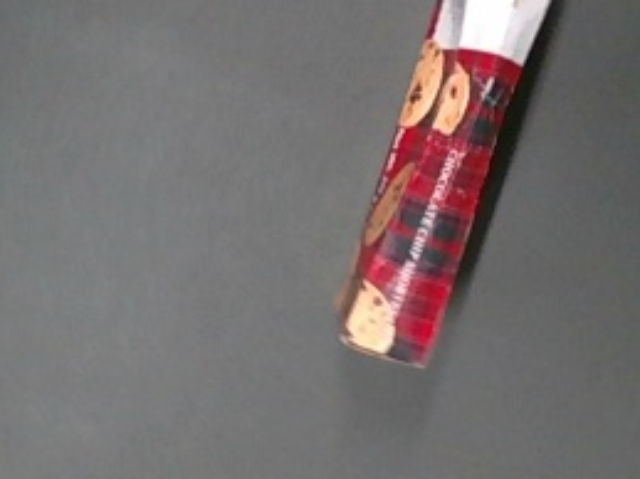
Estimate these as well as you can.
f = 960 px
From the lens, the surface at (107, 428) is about 0.53 m away.
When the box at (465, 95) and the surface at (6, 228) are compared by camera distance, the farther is the surface at (6, 228).
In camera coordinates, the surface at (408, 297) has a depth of 0.43 m.
